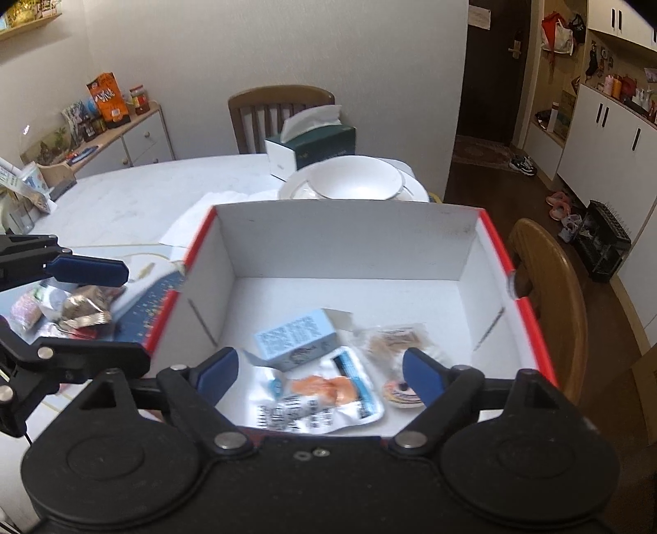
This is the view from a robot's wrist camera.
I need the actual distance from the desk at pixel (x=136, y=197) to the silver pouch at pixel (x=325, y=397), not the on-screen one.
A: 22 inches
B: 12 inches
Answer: A
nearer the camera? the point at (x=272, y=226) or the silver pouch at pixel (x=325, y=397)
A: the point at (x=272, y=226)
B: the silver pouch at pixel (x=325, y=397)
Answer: B
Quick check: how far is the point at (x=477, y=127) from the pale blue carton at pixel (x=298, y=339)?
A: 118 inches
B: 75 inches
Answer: A
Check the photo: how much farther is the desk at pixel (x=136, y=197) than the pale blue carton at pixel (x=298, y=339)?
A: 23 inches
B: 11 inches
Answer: B
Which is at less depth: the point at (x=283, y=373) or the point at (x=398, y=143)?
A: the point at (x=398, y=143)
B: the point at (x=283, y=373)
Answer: B
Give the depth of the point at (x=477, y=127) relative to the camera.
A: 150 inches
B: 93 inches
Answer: B
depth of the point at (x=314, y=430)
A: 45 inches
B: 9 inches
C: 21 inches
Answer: B
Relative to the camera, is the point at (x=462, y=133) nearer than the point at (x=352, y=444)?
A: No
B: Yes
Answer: A
